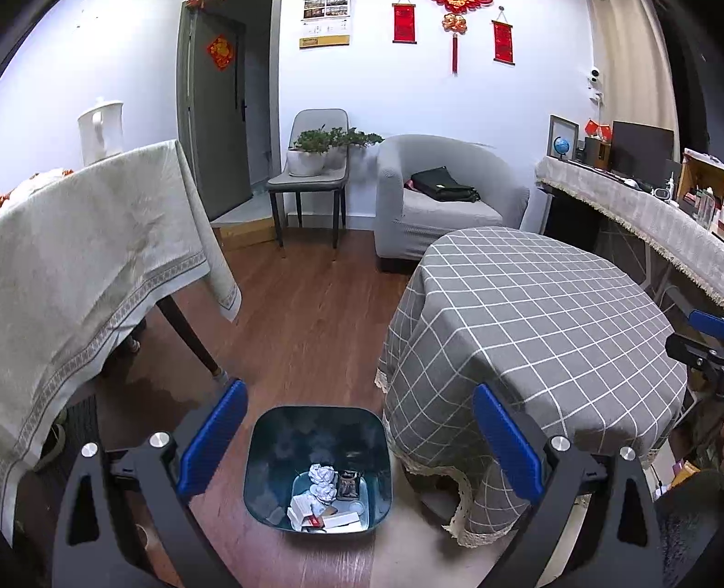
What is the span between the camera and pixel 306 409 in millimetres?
452

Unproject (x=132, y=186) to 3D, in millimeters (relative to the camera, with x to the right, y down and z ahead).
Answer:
(-372, -179, 321)

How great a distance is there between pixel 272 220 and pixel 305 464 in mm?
1562

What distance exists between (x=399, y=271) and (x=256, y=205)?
5.767 ft

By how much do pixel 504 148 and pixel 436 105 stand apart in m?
0.513

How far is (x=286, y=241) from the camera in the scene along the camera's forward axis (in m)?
1.725

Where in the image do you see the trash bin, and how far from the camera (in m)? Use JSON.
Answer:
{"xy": [268, 457], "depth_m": 0.448}

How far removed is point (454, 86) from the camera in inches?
51.53

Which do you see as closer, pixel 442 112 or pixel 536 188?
pixel 442 112

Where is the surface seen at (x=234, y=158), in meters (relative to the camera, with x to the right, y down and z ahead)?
(-1.234, -1.329, 2.330)

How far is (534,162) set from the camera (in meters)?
1.478

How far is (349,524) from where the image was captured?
0.445m

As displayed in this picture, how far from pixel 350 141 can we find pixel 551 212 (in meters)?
1.245

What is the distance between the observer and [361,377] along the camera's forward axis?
86.2cm

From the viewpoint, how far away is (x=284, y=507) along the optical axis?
48.1cm

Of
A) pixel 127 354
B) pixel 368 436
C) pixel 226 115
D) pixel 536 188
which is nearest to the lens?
pixel 368 436

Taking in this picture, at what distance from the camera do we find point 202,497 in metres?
0.483

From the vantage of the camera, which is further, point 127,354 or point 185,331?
point 127,354
